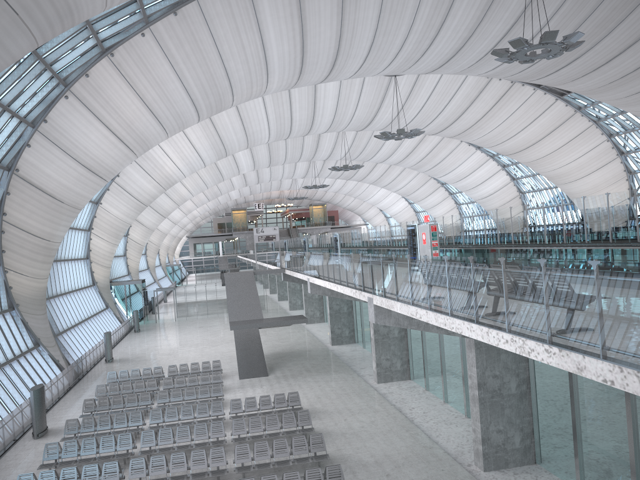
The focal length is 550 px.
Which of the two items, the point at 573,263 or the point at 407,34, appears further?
the point at 407,34

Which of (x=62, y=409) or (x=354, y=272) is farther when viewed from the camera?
(x=62, y=409)

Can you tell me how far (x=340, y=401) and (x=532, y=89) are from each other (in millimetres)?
35533

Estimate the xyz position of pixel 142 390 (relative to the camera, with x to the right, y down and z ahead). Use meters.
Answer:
(-7.80, 6.65, 24.40)

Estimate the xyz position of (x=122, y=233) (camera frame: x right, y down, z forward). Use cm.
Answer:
(-1699, -57, 4775)

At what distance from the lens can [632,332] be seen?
5423 mm

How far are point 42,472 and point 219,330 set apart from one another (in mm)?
29342

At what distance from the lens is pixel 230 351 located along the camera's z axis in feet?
114

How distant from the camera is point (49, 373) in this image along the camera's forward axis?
1098 inches

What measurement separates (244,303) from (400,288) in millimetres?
17513

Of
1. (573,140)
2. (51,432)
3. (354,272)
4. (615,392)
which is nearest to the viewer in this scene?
(615,392)

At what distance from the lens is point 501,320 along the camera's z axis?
7.93 metres

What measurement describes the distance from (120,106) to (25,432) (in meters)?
14.7

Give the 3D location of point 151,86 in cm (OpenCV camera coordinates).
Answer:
(-800, -729, 2632)

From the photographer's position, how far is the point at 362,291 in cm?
1556

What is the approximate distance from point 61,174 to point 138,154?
16.0 ft

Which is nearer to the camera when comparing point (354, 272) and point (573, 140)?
point (354, 272)

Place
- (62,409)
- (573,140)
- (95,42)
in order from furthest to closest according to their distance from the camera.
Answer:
(573,140), (62,409), (95,42)

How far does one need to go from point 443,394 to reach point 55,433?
14750mm

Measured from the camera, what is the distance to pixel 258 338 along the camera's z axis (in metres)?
31.0

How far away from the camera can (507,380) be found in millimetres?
15178

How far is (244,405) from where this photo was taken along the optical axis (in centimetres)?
2070

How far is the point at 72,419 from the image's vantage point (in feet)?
63.6
